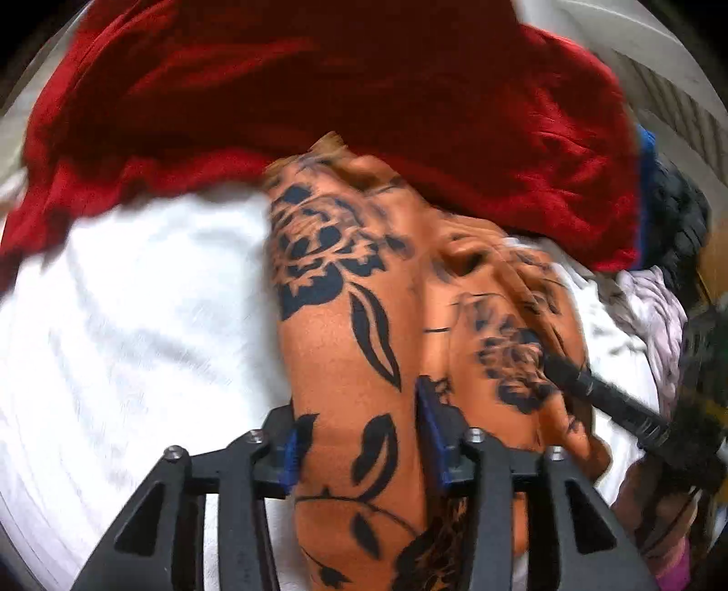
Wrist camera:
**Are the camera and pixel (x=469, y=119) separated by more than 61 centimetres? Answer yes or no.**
no

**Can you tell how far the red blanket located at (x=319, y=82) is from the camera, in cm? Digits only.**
19.0

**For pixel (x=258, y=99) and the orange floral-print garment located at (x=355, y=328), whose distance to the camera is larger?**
pixel (x=258, y=99)

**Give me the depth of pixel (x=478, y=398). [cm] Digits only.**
13.1

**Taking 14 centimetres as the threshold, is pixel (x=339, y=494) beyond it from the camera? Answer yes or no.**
no

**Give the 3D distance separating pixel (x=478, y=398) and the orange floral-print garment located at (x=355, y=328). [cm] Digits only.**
8.3

